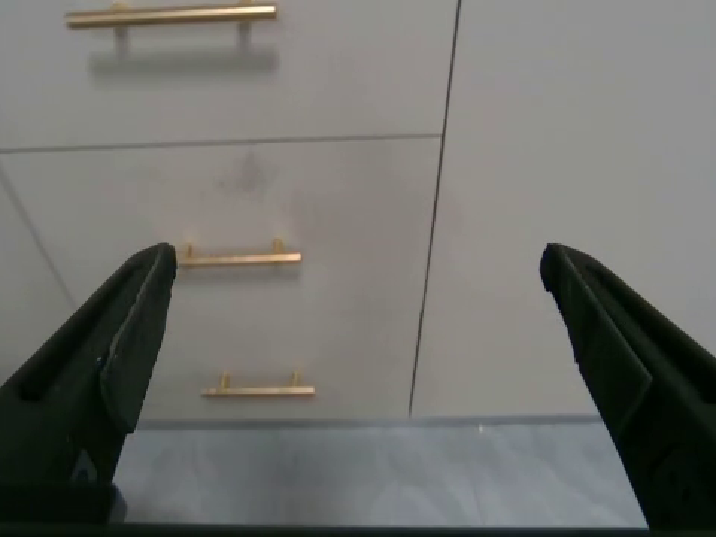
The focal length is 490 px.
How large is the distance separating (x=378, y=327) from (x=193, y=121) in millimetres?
341

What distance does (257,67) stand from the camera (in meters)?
0.399

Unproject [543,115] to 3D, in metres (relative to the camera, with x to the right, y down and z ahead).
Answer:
(0.165, -0.137, 0.445)

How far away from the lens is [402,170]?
47.6 centimetres

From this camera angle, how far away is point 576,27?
393 millimetres

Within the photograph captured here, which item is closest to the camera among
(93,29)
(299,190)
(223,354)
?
(93,29)

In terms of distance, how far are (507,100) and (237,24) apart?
0.235m

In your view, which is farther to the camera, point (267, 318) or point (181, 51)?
point (267, 318)

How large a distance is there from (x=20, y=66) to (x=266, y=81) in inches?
7.98

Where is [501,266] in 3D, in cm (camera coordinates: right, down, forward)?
(16.5, -0.3, 57.5)

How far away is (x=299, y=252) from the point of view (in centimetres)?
52.3

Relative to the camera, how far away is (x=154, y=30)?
0.371m

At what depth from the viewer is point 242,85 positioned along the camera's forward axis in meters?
0.409

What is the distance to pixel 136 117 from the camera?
0.420m

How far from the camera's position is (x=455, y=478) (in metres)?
0.762

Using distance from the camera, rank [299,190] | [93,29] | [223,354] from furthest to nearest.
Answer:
[223,354], [299,190], [93,29]

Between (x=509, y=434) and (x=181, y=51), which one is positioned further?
(x=509, y=434)

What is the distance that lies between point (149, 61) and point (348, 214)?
0.229 m

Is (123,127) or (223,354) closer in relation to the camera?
(123,127)

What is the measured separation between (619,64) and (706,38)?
2.52 inches

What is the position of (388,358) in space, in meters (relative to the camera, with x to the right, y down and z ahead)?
(0.042, 0.125, 0.685)

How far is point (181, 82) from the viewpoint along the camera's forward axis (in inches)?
15.85

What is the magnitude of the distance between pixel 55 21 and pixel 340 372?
0.526 metres
